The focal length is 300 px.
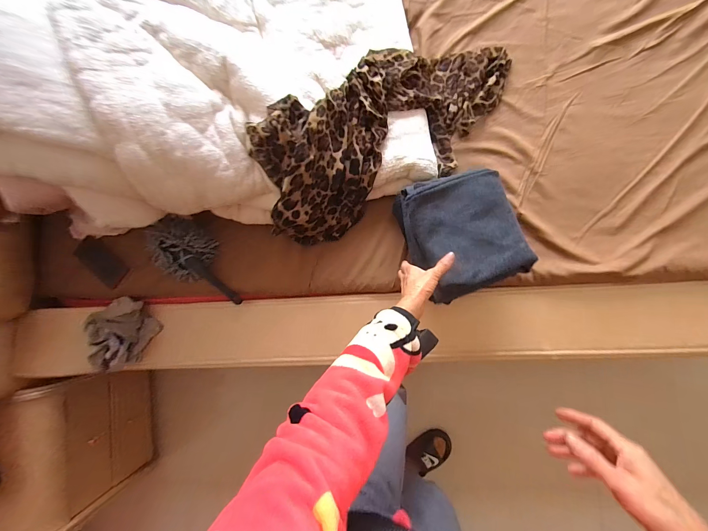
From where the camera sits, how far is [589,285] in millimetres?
738

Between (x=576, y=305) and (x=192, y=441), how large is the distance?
1974 millimetres

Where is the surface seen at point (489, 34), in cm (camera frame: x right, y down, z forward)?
(36.3, -61.6, 80.4)

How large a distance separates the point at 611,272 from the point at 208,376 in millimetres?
1868

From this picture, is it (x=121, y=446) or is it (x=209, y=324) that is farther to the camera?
(x=121, y=446)

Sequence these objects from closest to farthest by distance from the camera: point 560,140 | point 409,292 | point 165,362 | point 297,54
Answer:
point 409,292 < point 297,54 < point 560,140 < point 165,362

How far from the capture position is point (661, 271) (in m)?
0.716

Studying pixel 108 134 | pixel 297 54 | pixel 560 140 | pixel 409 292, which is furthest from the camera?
pixel 560 140

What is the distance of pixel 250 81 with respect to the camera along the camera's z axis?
0.657 metres

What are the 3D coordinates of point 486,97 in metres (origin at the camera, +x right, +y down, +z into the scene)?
(0.348, -0.442, 0.792)

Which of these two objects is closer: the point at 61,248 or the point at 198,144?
the point at 198,144

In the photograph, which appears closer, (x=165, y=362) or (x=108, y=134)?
(x=108, y=134)

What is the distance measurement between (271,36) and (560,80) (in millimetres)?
732

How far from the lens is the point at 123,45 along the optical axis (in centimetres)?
59.0

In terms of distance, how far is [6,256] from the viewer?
0.884 m

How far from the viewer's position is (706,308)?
73.8 cm

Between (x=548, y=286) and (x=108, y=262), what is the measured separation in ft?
3.988

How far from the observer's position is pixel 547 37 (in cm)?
78.9

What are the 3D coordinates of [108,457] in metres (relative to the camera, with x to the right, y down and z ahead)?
(-0.903, 0.708, 1.108)

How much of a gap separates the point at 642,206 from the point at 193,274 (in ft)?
3.907

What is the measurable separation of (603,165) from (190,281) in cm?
115.2

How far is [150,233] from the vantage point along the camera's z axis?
0.820m

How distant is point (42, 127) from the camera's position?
57.8cm
